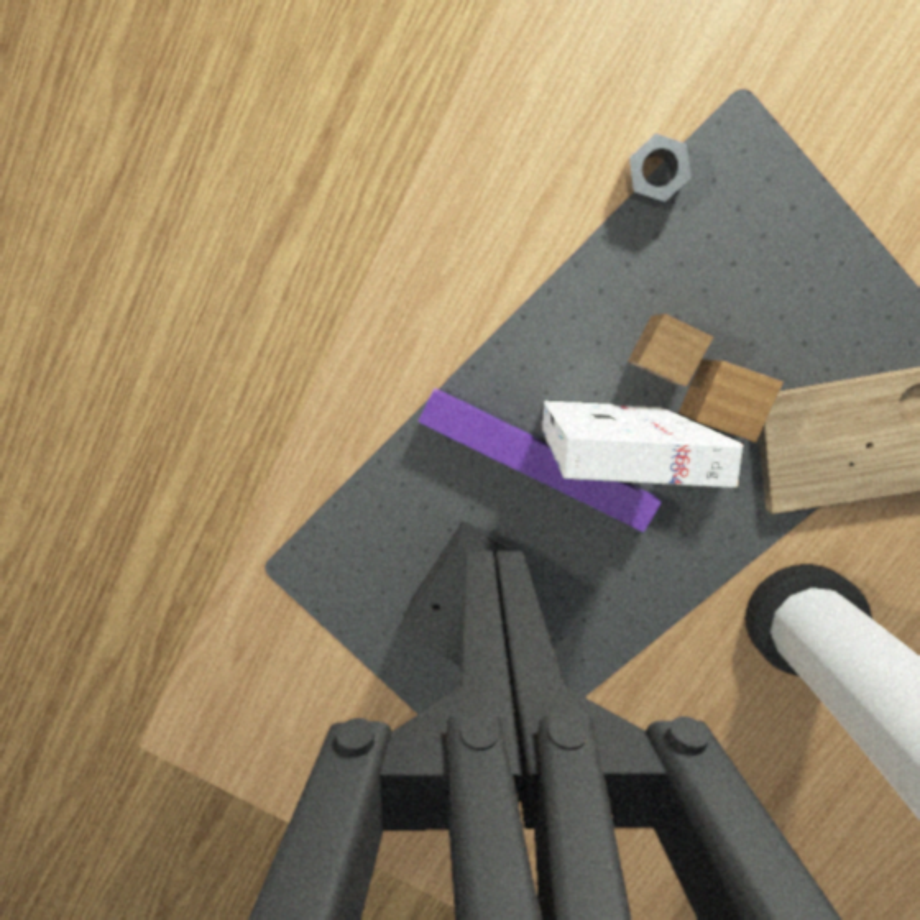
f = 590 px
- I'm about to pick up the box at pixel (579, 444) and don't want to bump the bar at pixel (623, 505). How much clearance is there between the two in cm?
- Approximately 0.8 cm.
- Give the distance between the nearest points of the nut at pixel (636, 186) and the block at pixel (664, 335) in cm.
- Approximately 7.6 cm.
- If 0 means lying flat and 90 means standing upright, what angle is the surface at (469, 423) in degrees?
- Approximately 0 degrees.
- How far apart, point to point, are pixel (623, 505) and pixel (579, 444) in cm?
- Approximately 16.8 cm.
